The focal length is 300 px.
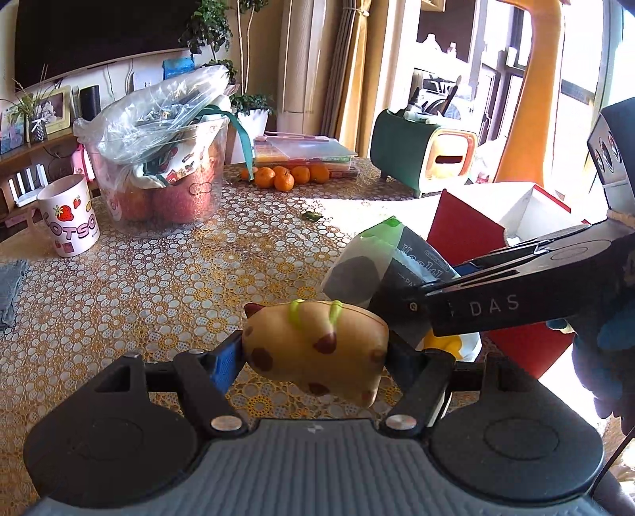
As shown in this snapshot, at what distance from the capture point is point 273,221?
424 mm

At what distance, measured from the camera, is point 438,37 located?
1.641m

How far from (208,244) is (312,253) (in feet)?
0.442

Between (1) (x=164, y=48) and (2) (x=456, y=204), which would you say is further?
(1) (x=164, y=48)

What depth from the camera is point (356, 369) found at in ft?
0.396

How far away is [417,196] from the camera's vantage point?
539 millimetres

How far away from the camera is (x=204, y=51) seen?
1346mm

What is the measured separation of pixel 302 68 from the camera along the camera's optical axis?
1.448m

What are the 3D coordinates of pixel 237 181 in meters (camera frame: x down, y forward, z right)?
(-0.153, 0.523, -0.140)

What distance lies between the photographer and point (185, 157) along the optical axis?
0.347 m

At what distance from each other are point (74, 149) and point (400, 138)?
1.676 meters

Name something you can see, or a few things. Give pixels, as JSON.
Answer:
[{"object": "lace-patterned tabletop", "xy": [159, 286]}]

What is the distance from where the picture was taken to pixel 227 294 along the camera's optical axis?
0.986 feet

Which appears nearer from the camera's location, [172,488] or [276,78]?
[172,488]

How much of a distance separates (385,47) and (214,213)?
1537mm

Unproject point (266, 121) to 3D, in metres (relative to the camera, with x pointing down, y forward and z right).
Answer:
(-0.881, 1.669, -0.292)

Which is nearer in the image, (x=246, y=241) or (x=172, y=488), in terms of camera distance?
(x=172, y=488)

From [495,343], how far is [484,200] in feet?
0.638
